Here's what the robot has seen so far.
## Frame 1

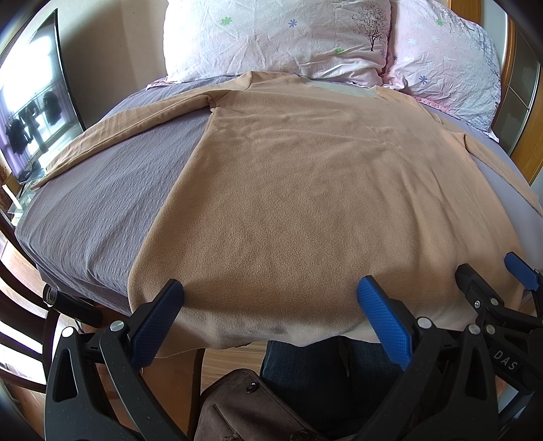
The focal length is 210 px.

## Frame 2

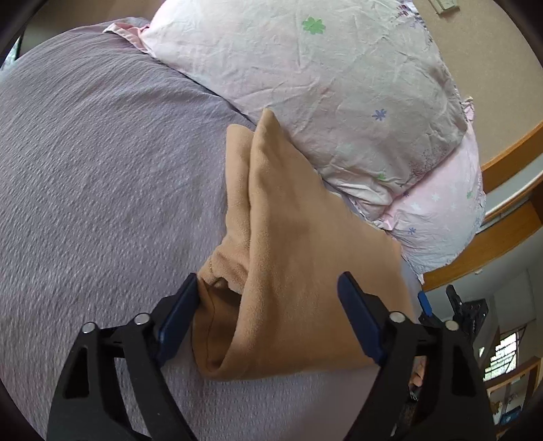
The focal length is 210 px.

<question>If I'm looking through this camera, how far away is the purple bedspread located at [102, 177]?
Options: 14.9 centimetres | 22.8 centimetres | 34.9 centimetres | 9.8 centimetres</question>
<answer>9.8 centimetres</answer>
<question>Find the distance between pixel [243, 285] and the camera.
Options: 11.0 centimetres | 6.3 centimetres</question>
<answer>11.0 centimetres</answer>
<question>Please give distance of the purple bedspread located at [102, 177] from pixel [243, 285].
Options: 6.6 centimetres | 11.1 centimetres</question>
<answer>11.1 centimetres</answer>
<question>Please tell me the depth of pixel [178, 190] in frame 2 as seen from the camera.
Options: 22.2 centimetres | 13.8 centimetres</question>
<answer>13.8 centimetres</answer>
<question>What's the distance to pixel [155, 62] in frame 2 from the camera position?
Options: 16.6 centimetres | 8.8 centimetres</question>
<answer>16.6 centimetres</answer>
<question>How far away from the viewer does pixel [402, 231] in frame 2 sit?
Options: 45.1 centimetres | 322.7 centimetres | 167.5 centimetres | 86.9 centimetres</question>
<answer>45.1 centimetres</answer>
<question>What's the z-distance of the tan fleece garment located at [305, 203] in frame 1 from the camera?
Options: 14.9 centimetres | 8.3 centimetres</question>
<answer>14.9 centimetres</answer>
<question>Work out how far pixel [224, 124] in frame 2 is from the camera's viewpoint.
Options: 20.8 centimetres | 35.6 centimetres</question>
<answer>20.8 centimetres</answer>
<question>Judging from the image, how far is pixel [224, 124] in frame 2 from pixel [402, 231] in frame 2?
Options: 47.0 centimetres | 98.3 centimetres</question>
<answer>47.0 centimetres</answer>
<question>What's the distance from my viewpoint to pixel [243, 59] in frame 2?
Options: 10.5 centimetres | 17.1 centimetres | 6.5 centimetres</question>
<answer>17.1 centimetres</answer>
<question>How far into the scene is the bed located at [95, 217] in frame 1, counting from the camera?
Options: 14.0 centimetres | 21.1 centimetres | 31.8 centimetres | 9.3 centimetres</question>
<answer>14.0 centimetres</answer>
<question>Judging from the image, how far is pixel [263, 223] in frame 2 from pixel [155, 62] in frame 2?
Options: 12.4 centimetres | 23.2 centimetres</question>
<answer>23.2 centimetres</answer>
